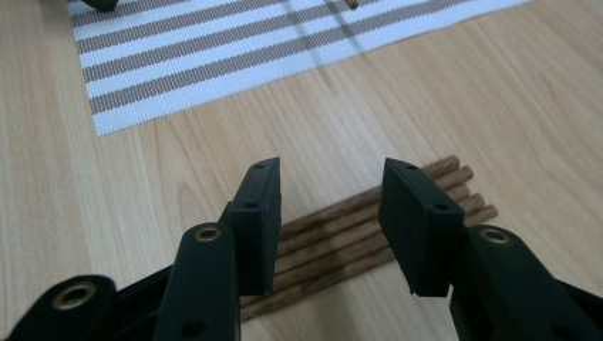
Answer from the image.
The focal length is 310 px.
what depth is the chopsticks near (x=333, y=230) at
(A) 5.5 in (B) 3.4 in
(A) 5.5 in
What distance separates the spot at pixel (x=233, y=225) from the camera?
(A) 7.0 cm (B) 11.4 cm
(A) 7.0 cm
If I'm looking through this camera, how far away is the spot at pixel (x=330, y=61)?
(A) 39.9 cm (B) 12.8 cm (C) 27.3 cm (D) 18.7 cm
(D) 18.7 cm
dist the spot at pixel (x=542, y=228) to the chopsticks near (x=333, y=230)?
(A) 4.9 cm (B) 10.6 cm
(B) 10.6 cm
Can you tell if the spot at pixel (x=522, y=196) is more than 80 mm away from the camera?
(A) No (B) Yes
(B) Yes
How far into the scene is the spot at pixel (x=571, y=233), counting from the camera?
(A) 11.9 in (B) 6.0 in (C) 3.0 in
(B) 6.0 in
